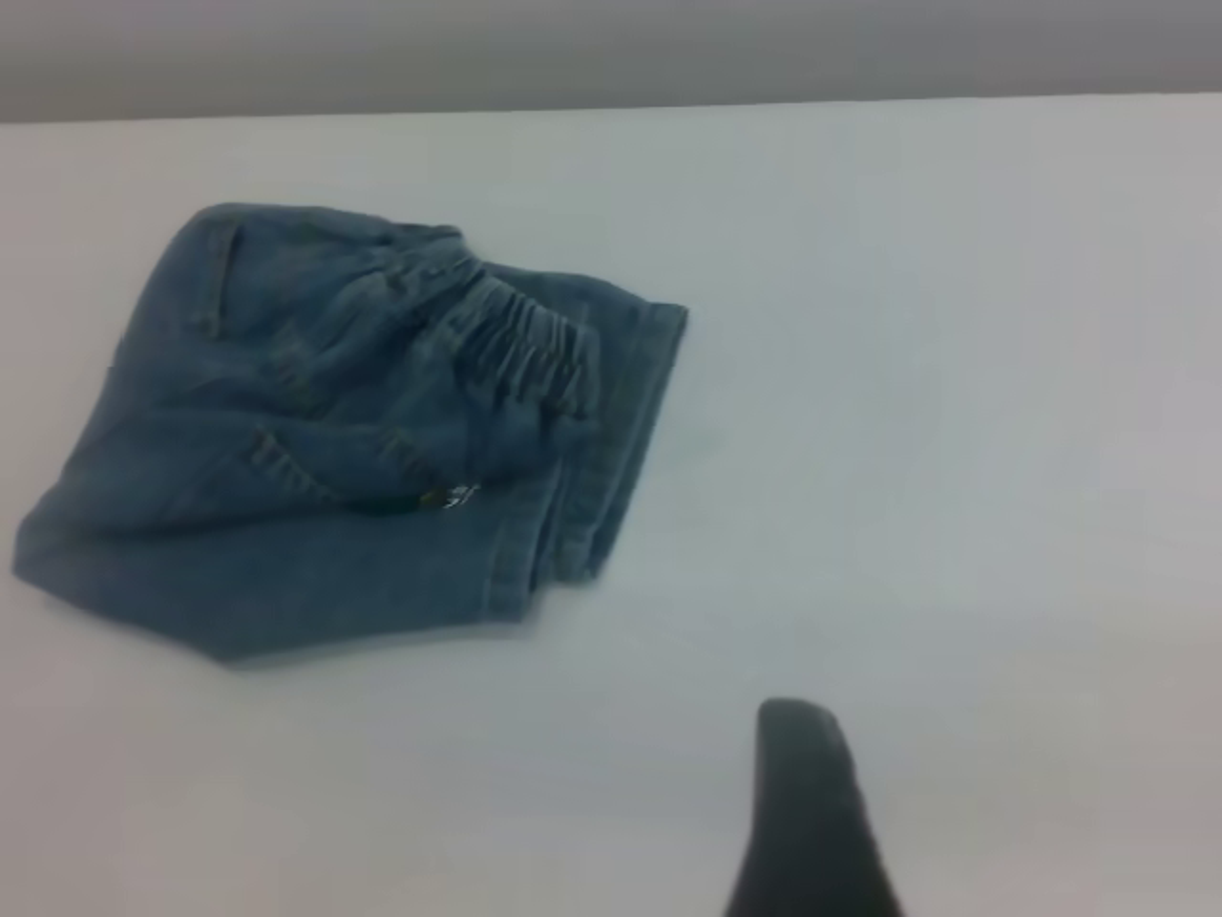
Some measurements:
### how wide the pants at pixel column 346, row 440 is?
around 258 mm

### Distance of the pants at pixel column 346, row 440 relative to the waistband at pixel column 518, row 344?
around 88 mm

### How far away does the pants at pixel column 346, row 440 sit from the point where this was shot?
around 502 mm

